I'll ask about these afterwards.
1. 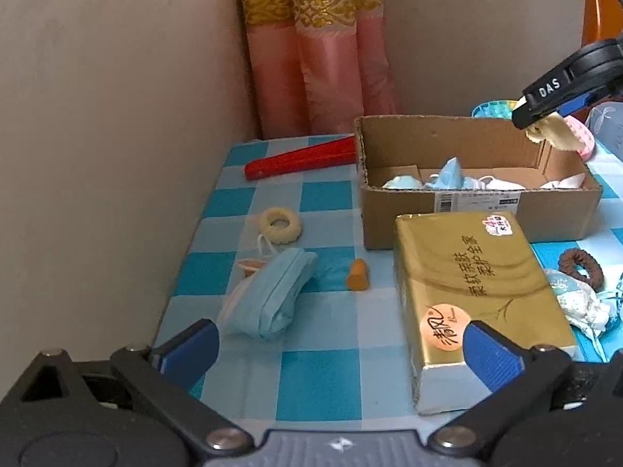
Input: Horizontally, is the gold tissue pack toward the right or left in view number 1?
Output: right
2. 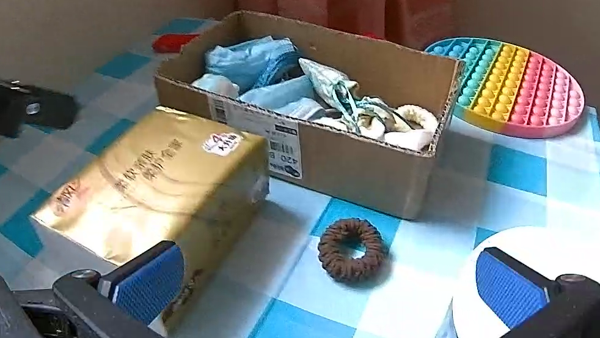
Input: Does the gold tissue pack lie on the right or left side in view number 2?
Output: left
